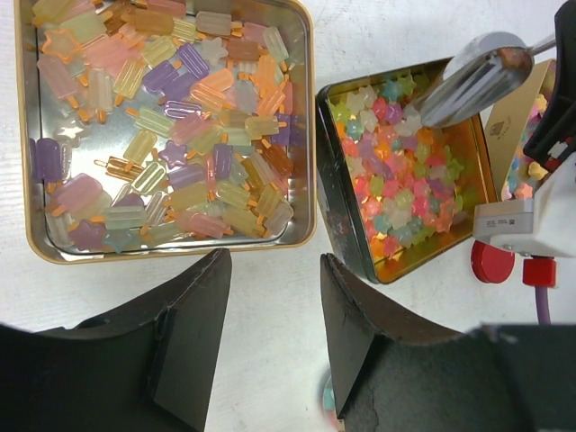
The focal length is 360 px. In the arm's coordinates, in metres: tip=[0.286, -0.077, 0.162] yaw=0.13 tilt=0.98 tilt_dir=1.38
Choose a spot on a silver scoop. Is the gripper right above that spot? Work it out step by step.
Silver scoop: at (495, 63)
Spot straight below the gripper: (208, 244)
Offset right in the image ≈ 0.204 m
Offset up in the image ≈ 0.145 m
Image right, in the arm's axes = (cos(yaw), sin(yaw)) = (cos(0.13), sin(0.13)) = (0.992, 0.130)
Image up, in the arm's axes = (-sin(yaw), cos(yaw)) = (-0.130, 0.992)
Move = offset right × image right + offset up × image up = 0.204 × (0.992, 0.130) + 0.145 × (-0.130, 0.992) = (0.184, 0.170) m
Goal = tip + move = (0.286, -0.077) + (0.184, 0.170) = (0.470, 0.093) m
Distance to move = √(0.184² + 0.170²) = 0.251 m
Lined up (within 0.02 m)? 0.251 ≥ 0.02, so no
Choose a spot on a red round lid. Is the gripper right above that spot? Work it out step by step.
Red round lid: at (492, 265)
Spot straight below the gripper: (208, 244)
Offset right in the image ≈ 0.341 m
Offset up in the image ≈ -0.029 m
Image right, in the arm's axes = (cos(yaw), sin(yaw)) = (cos(0.13), sin(0.13)) = (0.992, 0.130)
Image up, in the arm's axes = (-sin(yaw), cos(yaw)) = (-0.130, 0.992)
Move = offset right × image right + offset up × image up = 0.341 × (0.992, 0.130) + (-0.029) × (-0.130, 0.992) = (0.342, 0.016) m
Goal = tip + move = (0.286, -0.077) + (0.342, 0.016) = (0.628, -0.061) m
Distance to move = √(0.342² + 0.016²) = 0.342 m
Lined up (within 0.02 m)? 0.342 ≥ 0.02, so no
